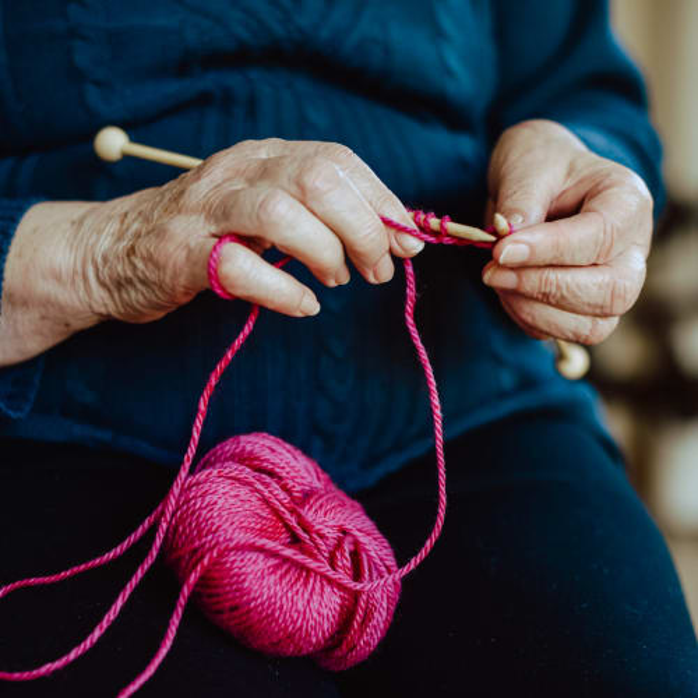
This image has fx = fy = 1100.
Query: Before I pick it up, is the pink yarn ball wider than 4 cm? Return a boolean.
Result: true
